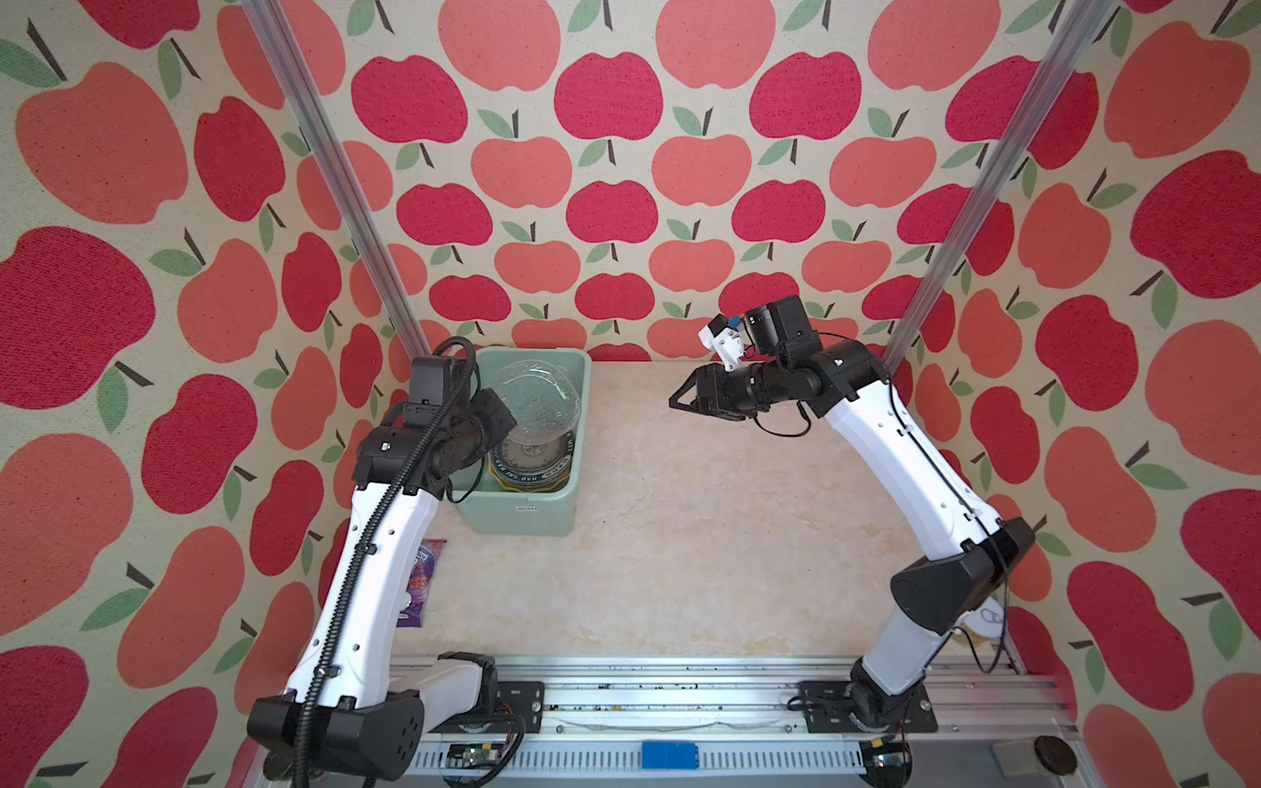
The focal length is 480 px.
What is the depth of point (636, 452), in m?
1.074
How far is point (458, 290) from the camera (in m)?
1.100
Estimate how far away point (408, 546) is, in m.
0.441
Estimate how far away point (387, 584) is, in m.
0.413
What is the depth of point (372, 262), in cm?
100.6
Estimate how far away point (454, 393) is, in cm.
48.7
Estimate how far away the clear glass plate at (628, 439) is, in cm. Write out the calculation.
Physical size ≈ 13.8 cm
Edge pixels: (607, 419), (648, 459)
Apparent size = √((648 − 607)² + (459 − 419)²) = 57 px
Depth = focal length × physical size ÷ apparent size = 480 × 13.8 ÷ 57 = 116.2 cm
